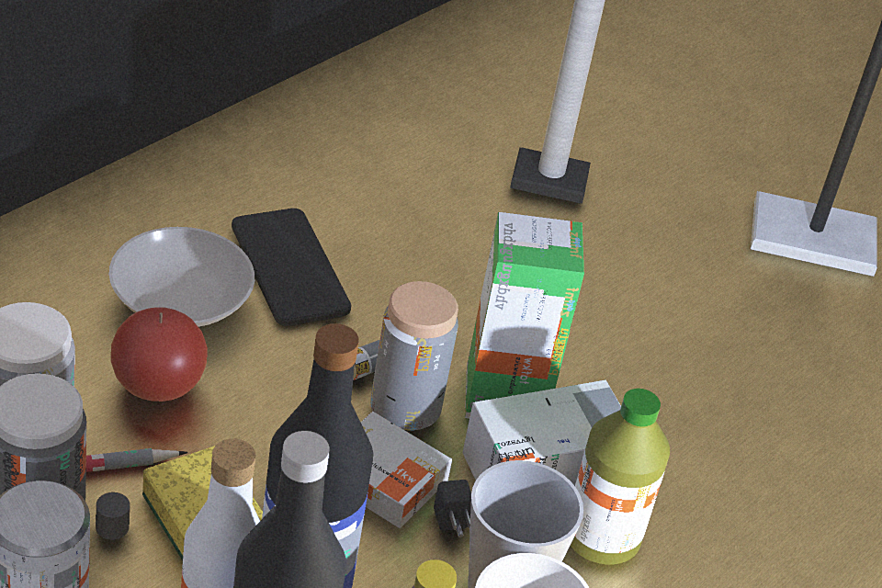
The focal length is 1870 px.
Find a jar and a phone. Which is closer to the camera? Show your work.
Jar: at (414, 355), depth ≈ 158.3 cm
Phone: at (290, 266), depth ≈ 177.9 cm
Depths: 158.3 < 177.9
Closer to the camera: jar
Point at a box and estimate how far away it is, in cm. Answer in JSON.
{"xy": [401, 470], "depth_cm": 157.6}
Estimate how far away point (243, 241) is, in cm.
179.7
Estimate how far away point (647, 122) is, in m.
2.046
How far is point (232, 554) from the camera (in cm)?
132.7
